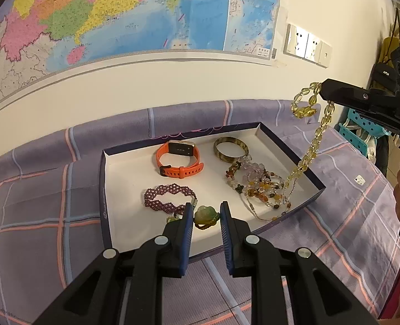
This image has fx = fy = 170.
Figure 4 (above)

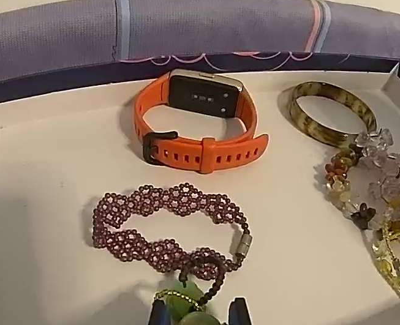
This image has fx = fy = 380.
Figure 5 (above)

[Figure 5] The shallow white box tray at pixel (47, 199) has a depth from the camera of 0.165 m.
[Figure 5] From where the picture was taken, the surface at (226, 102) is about 0.214 m away.
